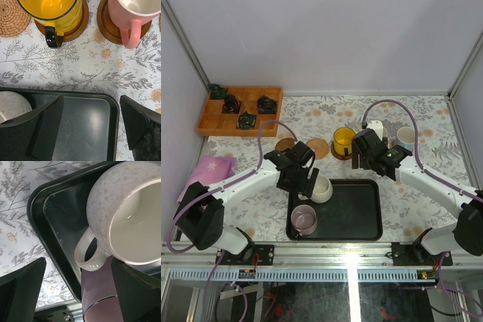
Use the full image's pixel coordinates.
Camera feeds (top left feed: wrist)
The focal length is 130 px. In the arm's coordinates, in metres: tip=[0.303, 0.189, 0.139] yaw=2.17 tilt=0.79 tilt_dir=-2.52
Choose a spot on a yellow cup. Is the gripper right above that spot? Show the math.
Yellow cup: at (49, 11)
Spot straight below the gripper: (93, 85)
Gap right in the picture ~ -0.086 m
Gap up in the picture ~ 0.146 m
Picture right, in the arm's axes = (cos(yaw), sin(yaw)) = (cos(2.17), sin(2.17)) = (-0.564, 0.826)
Picture up, in the arm's axes = (-sin(yaw), cos(yaw)) = (-0.826, -0.564)
Move = gap right * picture right + gap up * picture up = -0.086 * (-0.564, 0.826) + 0.146 * (-0.826, -0.564) = (-0.072, -0.153) m
Target = tip + move = (0.303, 0.189) + (-0.072, -0.153) = (0.231, 0.036) m
Distance to move = sqrt((-0.072)**2 + (-0.153)**2) = 0.169 m
Lined up (within 0.02 m)? 0.169 >= 0.02, so no
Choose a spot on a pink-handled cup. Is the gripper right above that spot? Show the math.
Pink-handled cup: at (127, 15)
Spot straight below the gripper: (93, 85)
Gap right in the picture ~ 0.047 m
Gap up in the picture ~ 0.104 m
Picture right, in the arm's axes = (cos(yaw), sin(yaw)) = (cos(2.17), sin(2.17)) = (-0.564, 0.826)
Picture up, in the arm's axes = (-sin(yaw), cos(yaw)) = (-0.826, -0.564)
Move = gap right * picture right + gap up * picture up = 0.047 * (-0.564, 0.826) + 0.104 * (-0.826, -0.564) = (-0.112, -0.020) m
Target = tip + move = (0.303, 0.189) + (-0.112, -0.020) = (0.191, 0.169) m
Distance to move = sqrt((-0.112)**2 + (-0.020)**2) = 0.114 m
Lined up (within 0.02 m)? 0.114 >= 0.02, so no
